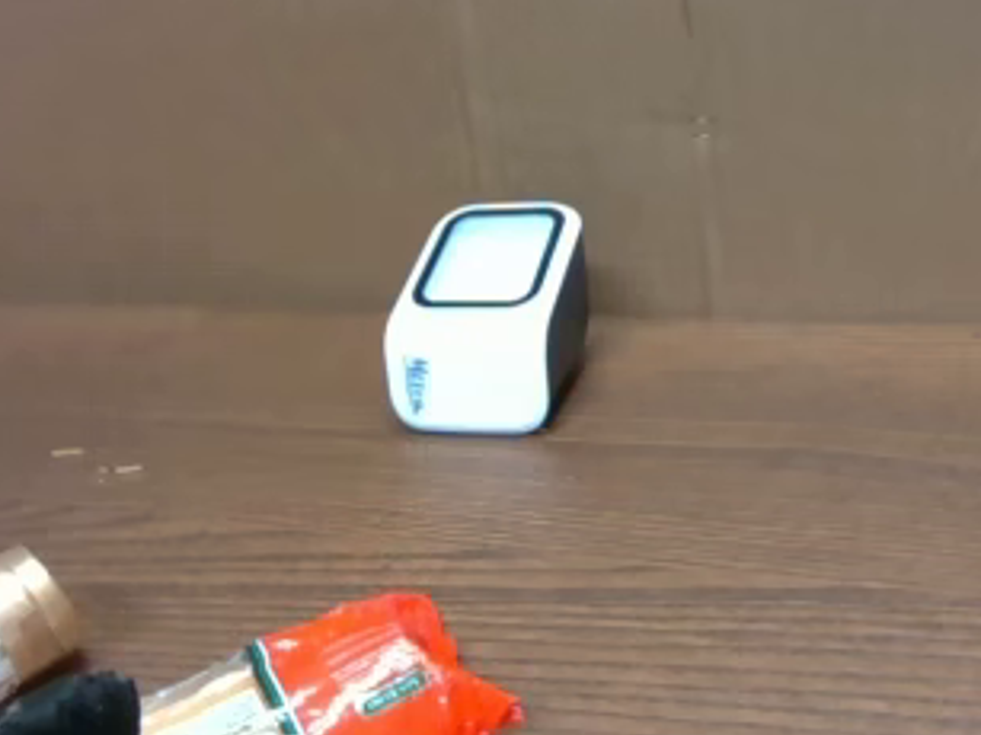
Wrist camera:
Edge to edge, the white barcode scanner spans 0.11 meters.
